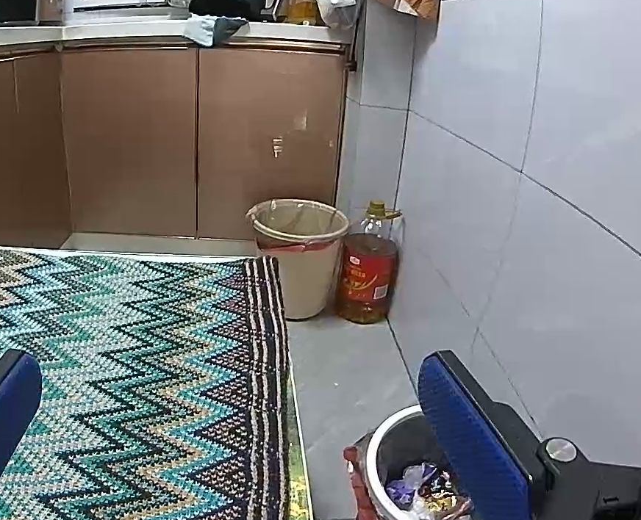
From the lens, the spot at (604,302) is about 19.3 in away.
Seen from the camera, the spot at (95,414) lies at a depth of 12.9 in.
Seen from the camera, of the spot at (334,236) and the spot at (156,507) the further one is the spot at (334,236).
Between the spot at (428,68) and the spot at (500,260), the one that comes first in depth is the spot at (500,260).
